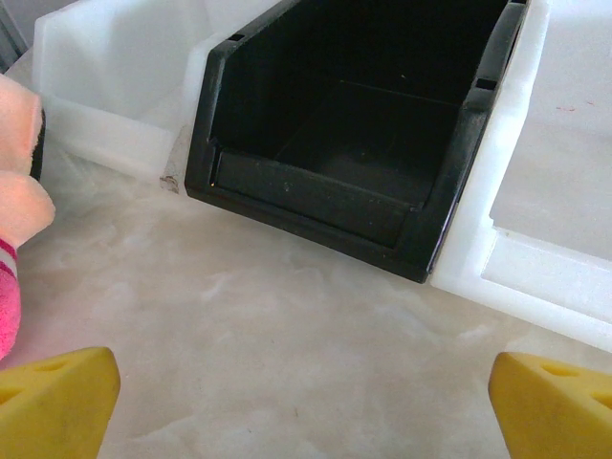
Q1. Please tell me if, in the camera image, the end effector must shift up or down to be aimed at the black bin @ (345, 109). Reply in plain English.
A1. In image space, the end effector points at the black bin after moving up.

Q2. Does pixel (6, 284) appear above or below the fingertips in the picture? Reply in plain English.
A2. Pixel (6, 284) appears above the fingertips in the picture.

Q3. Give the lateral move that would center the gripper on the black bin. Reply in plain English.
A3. Seen from the wrist camera, the black bin is offset from the fingertips by 0.030m to the right.

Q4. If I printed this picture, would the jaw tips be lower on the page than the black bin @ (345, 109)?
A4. Yes.

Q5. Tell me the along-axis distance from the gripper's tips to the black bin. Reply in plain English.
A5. Along the gripper's pointing direction, the black bin lies ahead of the fingertips by 0.208m.

